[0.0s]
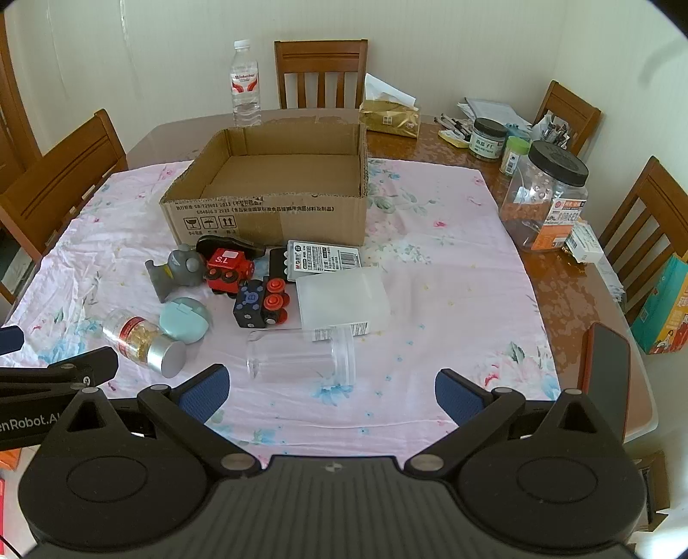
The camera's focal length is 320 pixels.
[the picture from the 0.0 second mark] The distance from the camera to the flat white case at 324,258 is 35.5 cm.
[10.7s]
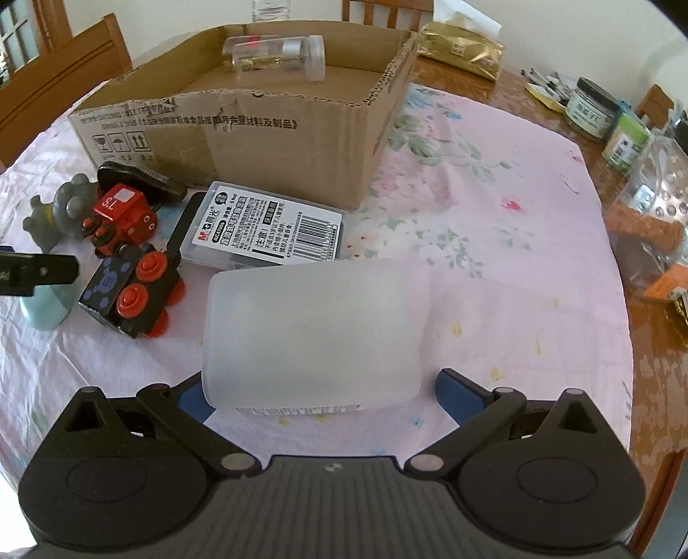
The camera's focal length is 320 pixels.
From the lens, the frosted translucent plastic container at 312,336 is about 11.4 cm away.
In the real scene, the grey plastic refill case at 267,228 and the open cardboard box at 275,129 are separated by 5.5 cm, point to point.
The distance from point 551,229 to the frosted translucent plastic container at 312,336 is 20.9 cm.
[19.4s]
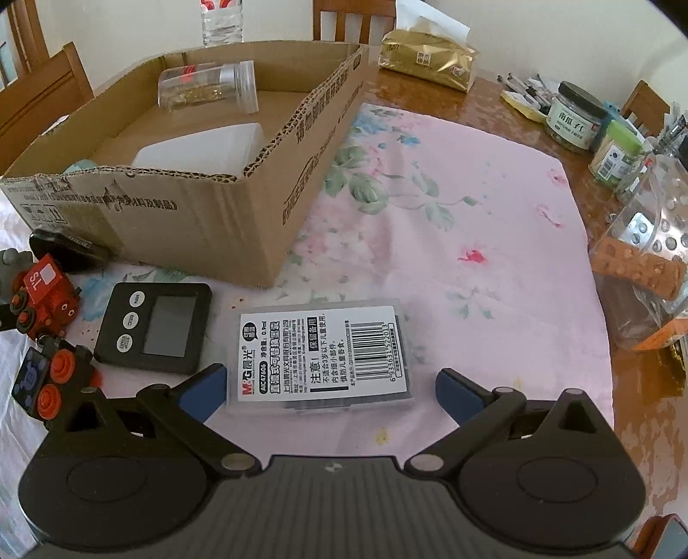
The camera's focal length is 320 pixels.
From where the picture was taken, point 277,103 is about 27.5 cm away.
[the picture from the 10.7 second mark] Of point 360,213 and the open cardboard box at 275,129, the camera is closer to the open cardboard box at 275,129.
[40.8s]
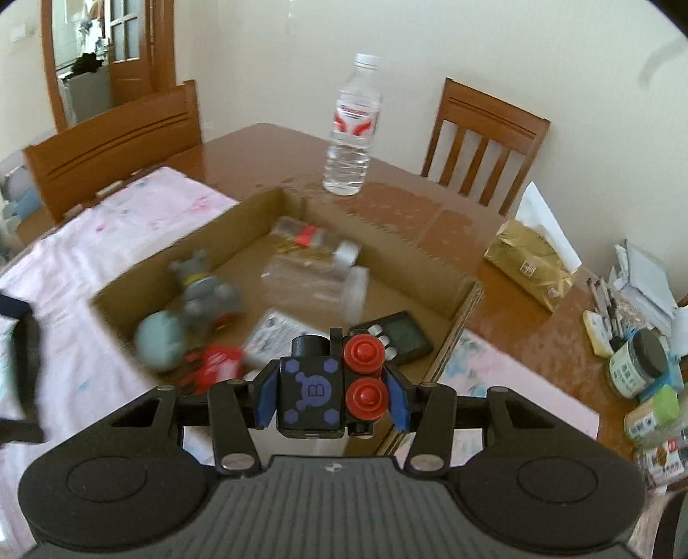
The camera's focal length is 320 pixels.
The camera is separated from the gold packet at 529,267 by 36.6 cm.
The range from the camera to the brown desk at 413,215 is 46.9 cm.
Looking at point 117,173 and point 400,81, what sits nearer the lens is point 117,173.
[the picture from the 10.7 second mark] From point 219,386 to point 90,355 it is 11.4 cm.
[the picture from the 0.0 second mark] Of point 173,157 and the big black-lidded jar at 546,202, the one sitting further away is point 173,157.
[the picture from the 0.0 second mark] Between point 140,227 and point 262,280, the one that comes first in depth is point 262,280.
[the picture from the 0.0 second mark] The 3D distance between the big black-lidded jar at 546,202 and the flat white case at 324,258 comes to 29.7 cm.
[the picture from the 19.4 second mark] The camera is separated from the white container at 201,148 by 15.4 cm.
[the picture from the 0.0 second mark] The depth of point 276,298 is 31.0 cm.
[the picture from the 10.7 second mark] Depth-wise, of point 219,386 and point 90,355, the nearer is point 219,386.
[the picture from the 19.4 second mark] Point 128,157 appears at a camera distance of 22.8 cm.
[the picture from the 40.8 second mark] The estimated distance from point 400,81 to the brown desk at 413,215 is 85.4 cm.
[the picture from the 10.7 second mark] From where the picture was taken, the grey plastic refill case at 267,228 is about 16.9 cm away.
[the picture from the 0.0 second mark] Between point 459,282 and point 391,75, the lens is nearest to point 459,282.
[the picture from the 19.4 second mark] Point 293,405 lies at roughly 14.0 cm from the camera.
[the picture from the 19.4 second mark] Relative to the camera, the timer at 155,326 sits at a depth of 15.2 cm.
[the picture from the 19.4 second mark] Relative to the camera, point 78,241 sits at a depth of 16.2 cm.
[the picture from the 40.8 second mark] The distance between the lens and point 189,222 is 39.4 cm.
